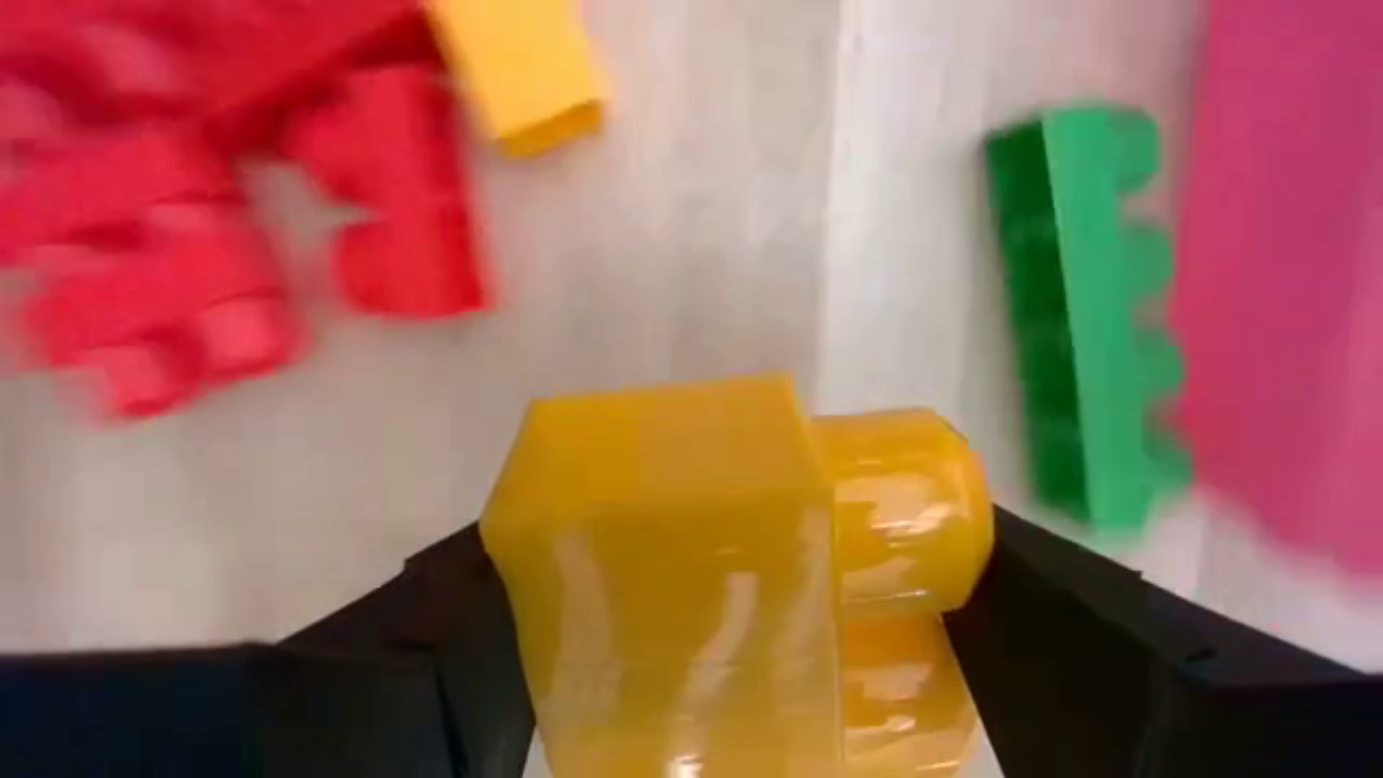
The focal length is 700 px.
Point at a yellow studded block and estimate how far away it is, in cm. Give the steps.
Position in the image: (511, 42)
Endpoints: (461, 84), (585, 39)
Size in the image = √((585 - 461)² + (84 - 39)²) = 132 px
Physical size ≈ 3.3 cm
Distance = focal length × physical size / size in the image = 700 × 3.3 / 132 = 17.5 cm
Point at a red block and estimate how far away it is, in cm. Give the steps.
Position in the image: (372, 141)
Endpoints: (358, 73), (406, 316)
Size in the image = √((406 - 358)² + (316 - 73)²) = 248 px
Physical size ≈ 6.1 cm
Distance = focal length × physical size / size in the image = 700 × 6.1 / 248 = 17.2 cm
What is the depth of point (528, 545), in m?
0.07
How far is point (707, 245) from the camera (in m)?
0.22
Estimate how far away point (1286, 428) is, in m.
0.22
